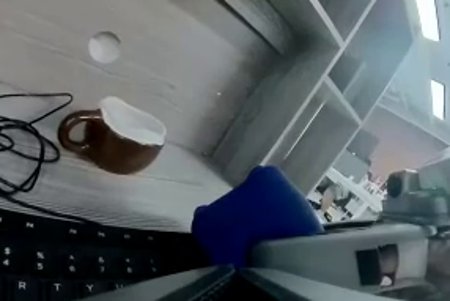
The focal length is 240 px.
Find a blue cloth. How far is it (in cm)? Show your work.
Pixel: (266, 207)
Edges: (209, 255), (298, 192)
Apparent size = √((298 − 209)² + (255 − 192)²) = 109 px
Physical size ≈ 7.7 cm
Distance = focal length × physical size / apparent size = 240 × 7.7 / 109 = 17.0 cm
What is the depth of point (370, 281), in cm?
10.4
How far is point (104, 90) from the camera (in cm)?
36.2
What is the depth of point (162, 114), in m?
0.441
